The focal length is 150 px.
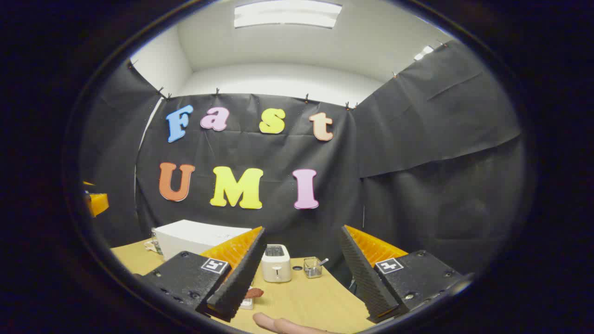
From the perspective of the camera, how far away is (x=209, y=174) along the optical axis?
2.990 feet

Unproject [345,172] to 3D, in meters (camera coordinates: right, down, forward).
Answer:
(0.351, 0.019, 1.081)

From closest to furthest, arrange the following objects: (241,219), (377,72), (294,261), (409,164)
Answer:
1. (409,164)
2. (294,261)
3. (241,219)
4. (377,72)

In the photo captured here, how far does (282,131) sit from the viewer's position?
111.9 centimetres

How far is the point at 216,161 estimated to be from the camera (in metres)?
0.946

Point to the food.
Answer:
(254, 292)

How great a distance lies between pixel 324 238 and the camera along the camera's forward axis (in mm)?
951

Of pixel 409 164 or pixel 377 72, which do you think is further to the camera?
pixel 377 72

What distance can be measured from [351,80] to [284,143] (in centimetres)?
149.0

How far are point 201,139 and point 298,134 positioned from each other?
2.483ft

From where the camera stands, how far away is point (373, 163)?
3.053ft

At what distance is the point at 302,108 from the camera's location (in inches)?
47.52

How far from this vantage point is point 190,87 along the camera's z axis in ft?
3.429

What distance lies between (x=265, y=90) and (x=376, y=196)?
55.00 inches

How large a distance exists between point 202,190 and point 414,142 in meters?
1.355

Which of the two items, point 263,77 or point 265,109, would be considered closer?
point 265,109

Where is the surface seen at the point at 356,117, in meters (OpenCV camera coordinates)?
(0.511, -0.531, 1.183)

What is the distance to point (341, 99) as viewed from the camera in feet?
4.450
